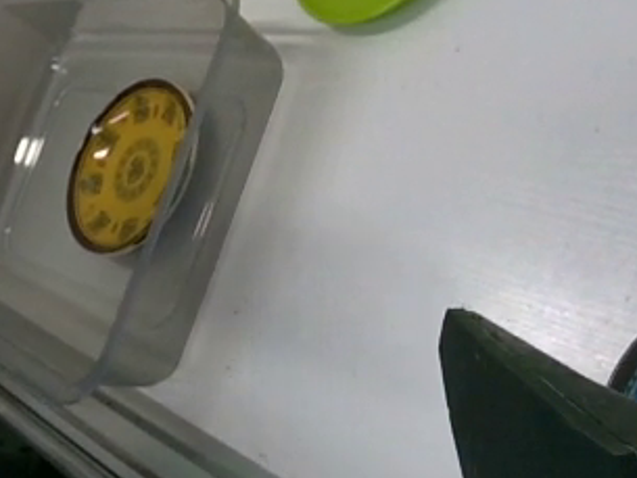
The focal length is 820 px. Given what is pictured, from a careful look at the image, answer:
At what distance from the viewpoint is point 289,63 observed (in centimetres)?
60.0

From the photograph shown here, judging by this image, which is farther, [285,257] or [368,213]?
[285,257]

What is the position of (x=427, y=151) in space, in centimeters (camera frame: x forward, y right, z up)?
(49.5, 6.3, 5.2)

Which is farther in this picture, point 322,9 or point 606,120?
point 322,9

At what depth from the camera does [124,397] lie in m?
0.62

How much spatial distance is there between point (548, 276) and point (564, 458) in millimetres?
337

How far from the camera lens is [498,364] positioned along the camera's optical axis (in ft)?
0.40

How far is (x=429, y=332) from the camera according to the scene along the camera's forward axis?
18.06 inches

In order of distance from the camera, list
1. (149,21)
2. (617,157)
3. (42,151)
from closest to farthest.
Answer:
(617,157) → (149,21) → (42,151)

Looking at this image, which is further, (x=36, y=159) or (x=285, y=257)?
(x=36, y=159)

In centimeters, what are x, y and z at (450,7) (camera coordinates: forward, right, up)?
(51.6, 8.1, 14.4)

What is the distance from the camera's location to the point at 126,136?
667mm

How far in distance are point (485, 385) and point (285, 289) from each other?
413 mm

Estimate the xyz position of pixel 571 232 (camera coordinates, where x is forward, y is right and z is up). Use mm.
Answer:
(422, 125, 3)

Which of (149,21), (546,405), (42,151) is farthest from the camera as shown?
(42,151)

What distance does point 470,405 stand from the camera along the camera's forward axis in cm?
13.5

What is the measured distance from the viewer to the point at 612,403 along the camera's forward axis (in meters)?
0.10

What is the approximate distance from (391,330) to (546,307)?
92mm

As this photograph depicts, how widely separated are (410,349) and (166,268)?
20.1 centimetres

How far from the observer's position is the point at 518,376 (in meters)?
0.11

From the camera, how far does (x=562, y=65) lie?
17.84 inches

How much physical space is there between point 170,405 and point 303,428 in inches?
4.96

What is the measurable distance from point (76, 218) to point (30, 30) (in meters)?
0.25
